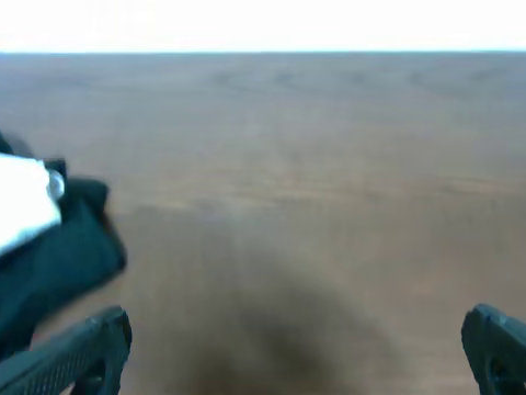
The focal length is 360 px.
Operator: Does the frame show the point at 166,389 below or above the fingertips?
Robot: below
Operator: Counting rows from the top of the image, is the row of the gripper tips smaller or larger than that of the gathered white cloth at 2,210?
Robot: larger
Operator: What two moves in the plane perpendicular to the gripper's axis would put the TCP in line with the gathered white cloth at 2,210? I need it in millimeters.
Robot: 182 millimeters to the left, then 30 millimeters down
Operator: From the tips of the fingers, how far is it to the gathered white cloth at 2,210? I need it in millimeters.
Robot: 220 millimeters
